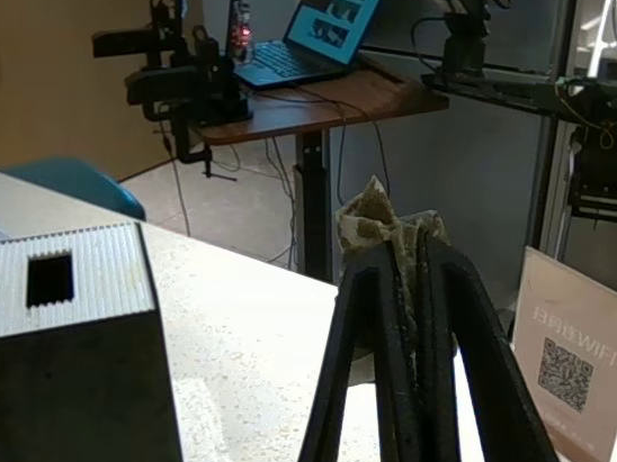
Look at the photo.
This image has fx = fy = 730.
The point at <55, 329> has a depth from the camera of forty-five centimetres.
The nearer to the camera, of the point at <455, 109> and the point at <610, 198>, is the point at <610, 198>.
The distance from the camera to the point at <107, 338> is forty-six centimetres.
